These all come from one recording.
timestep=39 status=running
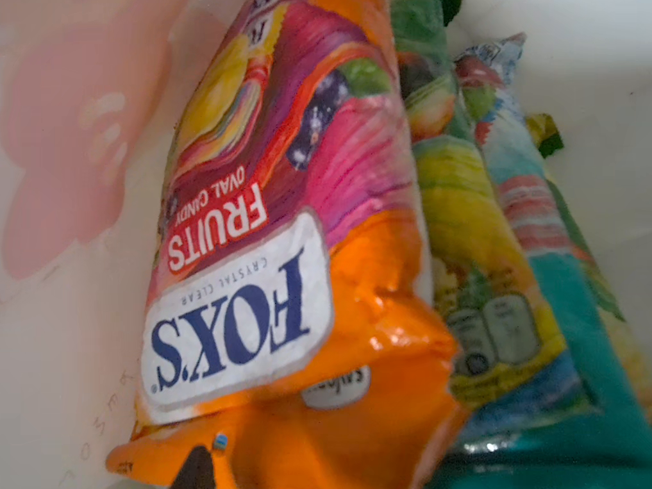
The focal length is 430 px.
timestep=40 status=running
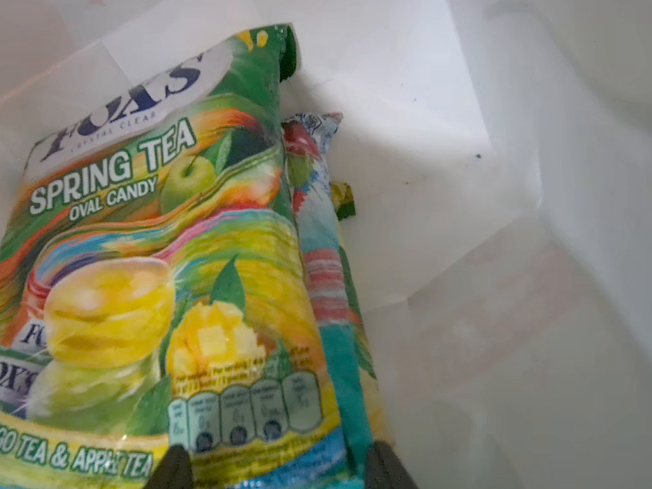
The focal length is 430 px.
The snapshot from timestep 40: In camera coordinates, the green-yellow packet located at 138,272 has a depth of 5.3 in.
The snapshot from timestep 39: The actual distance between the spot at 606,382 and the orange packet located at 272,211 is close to 2.9 in.
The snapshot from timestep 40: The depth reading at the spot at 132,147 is 6.0 in.
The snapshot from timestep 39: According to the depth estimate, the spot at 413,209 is 3.2 in from the camera.
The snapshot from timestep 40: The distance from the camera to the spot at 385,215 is 7.8 in.
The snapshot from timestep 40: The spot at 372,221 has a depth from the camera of 7.8 in.
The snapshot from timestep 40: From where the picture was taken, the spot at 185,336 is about 4.7 in away.
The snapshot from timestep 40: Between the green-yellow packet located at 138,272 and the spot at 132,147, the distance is 1.9 in.
